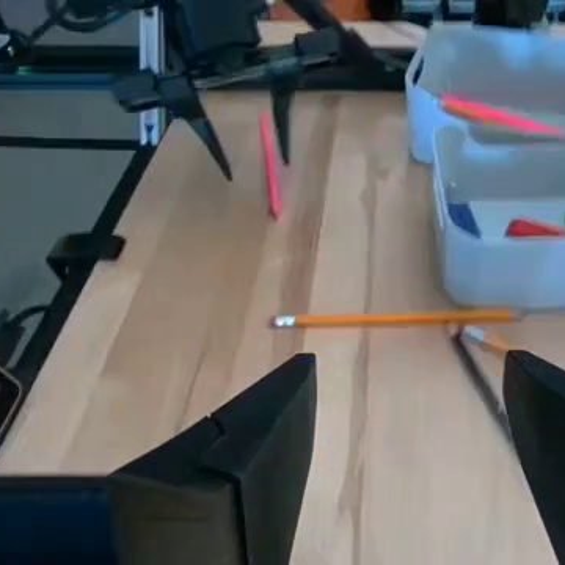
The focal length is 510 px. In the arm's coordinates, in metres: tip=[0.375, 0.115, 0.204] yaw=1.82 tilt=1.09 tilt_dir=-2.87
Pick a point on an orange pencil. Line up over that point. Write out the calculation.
Orange pencil: pixel (449, 316)
Spot straight below the gripper: below the image
Gap right in the image ≈ 0.047 m
Gap up in the image ≈ 0.175 m
Image right, in the arm's axes = (cos(yaw), sin(yaw)) = (cos(1.82), sin(1.82)) = (-0.247, 0.969)
Image up, in the arm's axes = (-sin(yaw), cos(yaw)) = (-0.969, -0.247)
Move = gap right × image right + gap up × image up = 0.047 × (-0.247, 0.969) + 0.175 × (-0.969, -0.247) = (-0.181, 0.002) m
New position = tip + move = (0.375, 0.115) + (-0.181, 0.002) = (0.194, 0.117) m
Distance to move = √((-0.181)² + 0.002²) = 0.181 m
Lined up before moving (within 0.02 m)? 0.181 ≥ 0.02, so no
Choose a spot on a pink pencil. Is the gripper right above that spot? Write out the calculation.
Pink pencil: pixel (272, 204)
Spot straight below the gripper: below the image
Gap right in the image ≈ -0.099 m
Gap up in the image ≈ 0.302 m
Image right, in the arm's axes = (cos(yaw), sin(yaw)) = (cos(1.82), sin(1.82)) = (-0.247, 0.969)
Image up, in the arm's axes = (-sin(yaw), cos(yaw)) = (-0.969, -0.247)
Move = gap right × image right + gap up × image up = -0.099 × (-0.247, 0.969) + 0.302 × (-0.969, -0.247) = (-0.268, -0.171) m
New position = tip + move = (0.375, 0.115) + (-0.268, -0.171) = (0.107, -0.056) m
Distance to move = √((-0.268)² + (-0.171)²) = 0.318 m
Lined up (within 0.02 m)? 0.318 ≥ 0.02, so no
